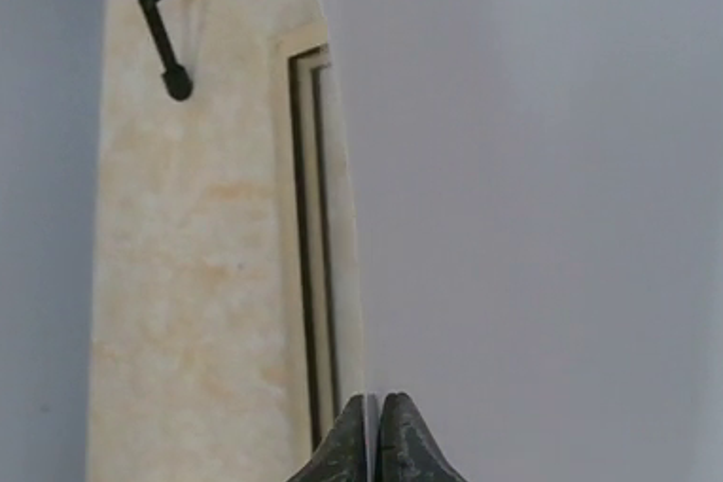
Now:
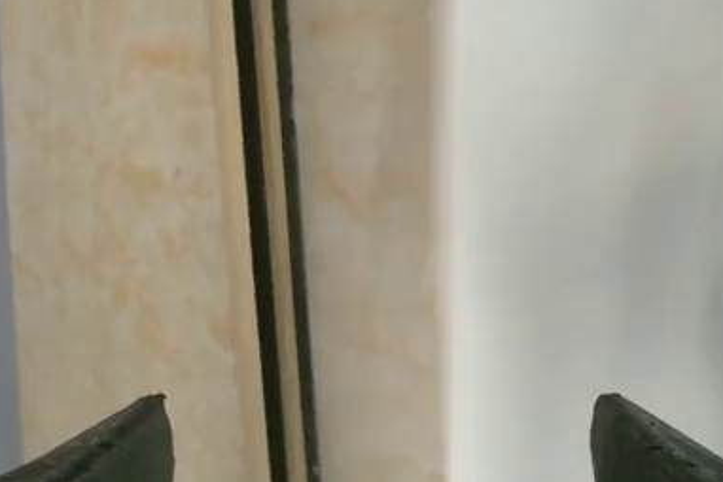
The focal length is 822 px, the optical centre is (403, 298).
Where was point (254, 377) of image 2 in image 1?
[296, 399]
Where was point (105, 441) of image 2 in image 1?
on the gripper
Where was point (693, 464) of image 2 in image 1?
on the gripper
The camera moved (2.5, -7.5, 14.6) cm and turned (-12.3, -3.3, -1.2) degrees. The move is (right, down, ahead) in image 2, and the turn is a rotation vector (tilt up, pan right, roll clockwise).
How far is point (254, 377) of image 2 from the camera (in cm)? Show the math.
In image 1: (296, 399)
Lens distortion: small
Without the rotation = (296, 399) rotated by (12.3, 3.3, 1.2) degrees = (344, 220)
Disparity in y = 220 - 377 = -157 px
Pixels from centre = 220 - 298 = -78 px
Depth = (focal length * move down - pixels from centre * move ahead) / disparity = (822 * (-7.5) - (-78) * 14.6) / (-157) = (-6165 - (-1138.8)) / (-157) = -5026.2 / (-157) = 32.0 cm
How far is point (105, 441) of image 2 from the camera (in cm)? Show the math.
In image 1: it moves with the camera, so can't triangulate
Estimated depth: about 11.5 cm
